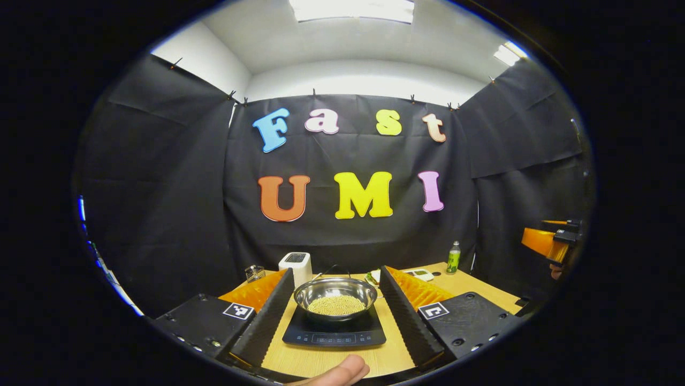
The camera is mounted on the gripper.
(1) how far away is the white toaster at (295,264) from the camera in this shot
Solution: 64.1 cm
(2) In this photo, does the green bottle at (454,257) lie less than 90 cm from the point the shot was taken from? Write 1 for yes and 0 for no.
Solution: 1
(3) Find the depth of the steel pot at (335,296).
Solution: 50.6 cm
